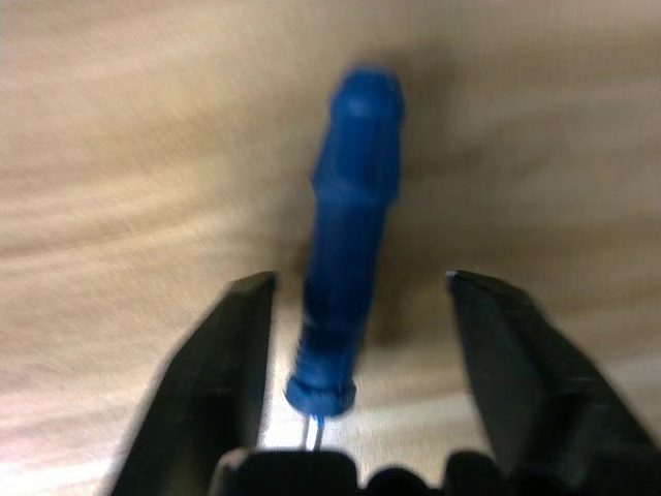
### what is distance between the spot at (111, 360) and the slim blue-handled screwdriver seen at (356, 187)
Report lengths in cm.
9.2 centimetres

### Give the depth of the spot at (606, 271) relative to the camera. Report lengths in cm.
12.0 centimetres

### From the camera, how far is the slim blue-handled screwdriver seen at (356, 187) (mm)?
99 millimetres

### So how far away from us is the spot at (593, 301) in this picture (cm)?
12.0 centimetres

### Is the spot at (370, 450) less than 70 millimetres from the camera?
no

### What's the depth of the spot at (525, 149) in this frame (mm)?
119 millimetres

